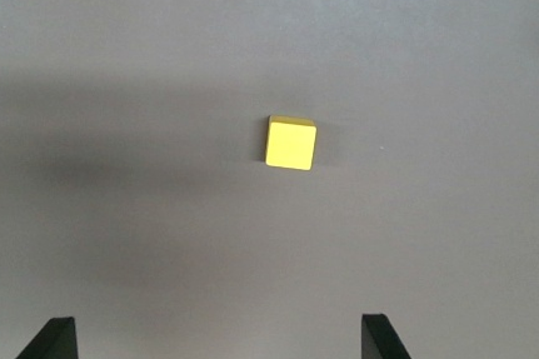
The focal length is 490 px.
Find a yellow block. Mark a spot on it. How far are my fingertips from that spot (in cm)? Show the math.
Where the fingertips would meet: at (220, 324), depth ≈ 16.4 cm
Yellow block: at (292, 134), depth ≈ 52.1 cm
Forward = object depth − fingertip depth = 52.1 − 16.4 = 35.7 cm
Right of the fingertips ≈ 5.4 cm
Down from the fingertips ≈ -7.5 cm
Total distance = √(forward² + right² + down²) = √(35.7² + 5.4² + (-7.5)²) = 36.9 cm
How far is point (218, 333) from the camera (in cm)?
63.0
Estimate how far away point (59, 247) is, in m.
0.61
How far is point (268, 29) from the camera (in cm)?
54.2
